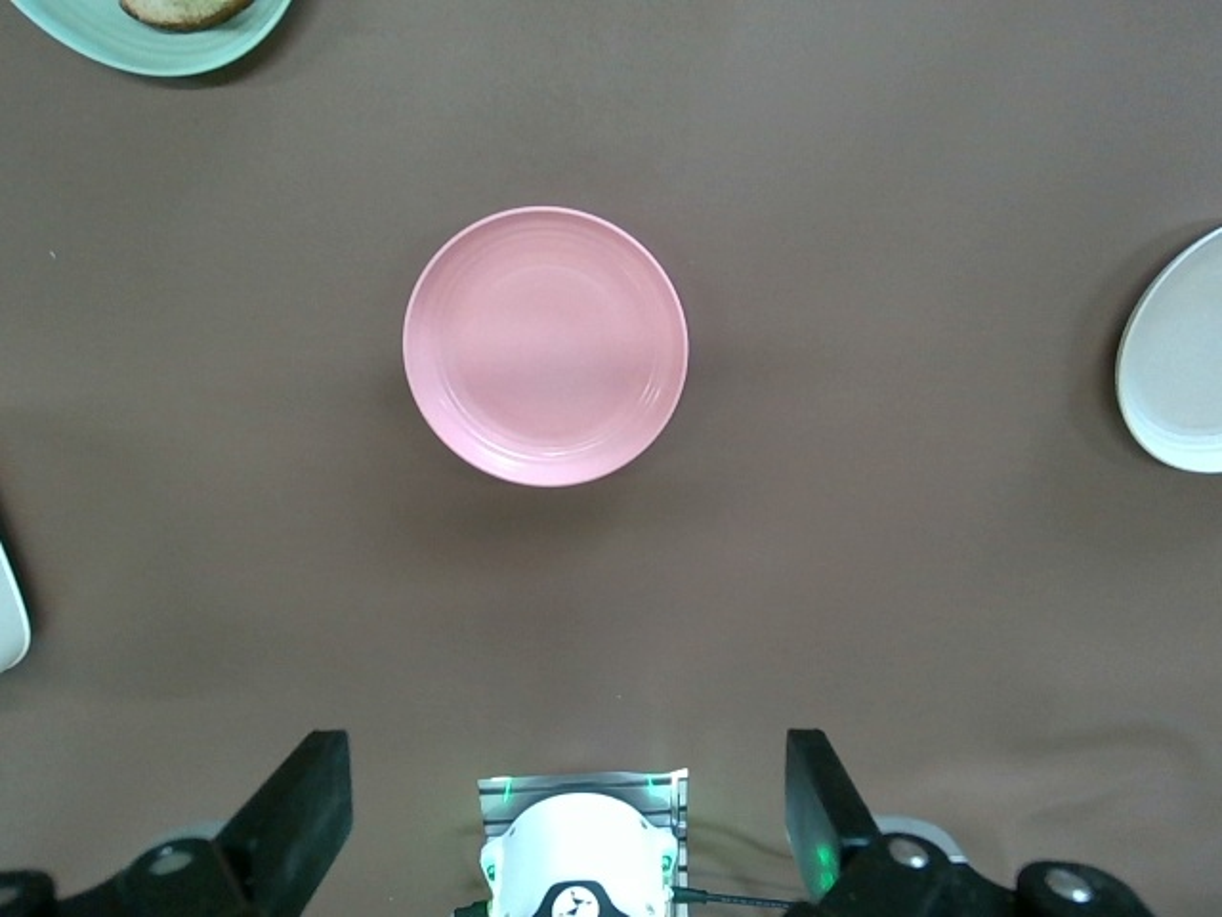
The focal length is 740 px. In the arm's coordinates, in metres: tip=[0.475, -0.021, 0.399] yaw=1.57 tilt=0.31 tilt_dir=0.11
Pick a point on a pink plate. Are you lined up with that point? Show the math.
Pink plate: at (545, 333)
Where the gripper would land: (581, 341)
Error right in the image ~ -0.026 m
Error up in the image ~ 0.007 m
Image right, in the arm's axes = (cos(yaw), sin(yaw)) = (cos(1.57), sin(1.57)) = (0.001, 1.000)
Image up, in the arm's axes = (-sin(yaw), cos(yaw)) = (-1.000, 0.001)
Move = error right * image right + error up * image up = -0.026 * (0.001, 1.000) + 0.007 * (-1.000, 0.001) = (-0.007, -0.026) m
Target = tip + move = (0.475, -0.021) + (-0.007, -0.026) = (0.468, -0.047) m
Distance to move = sqrt((-0.007)**2 + (-0.026)**2) = 0.027 m
Lined up (within 0.02 m)? 0.027 >= 0.02, so no
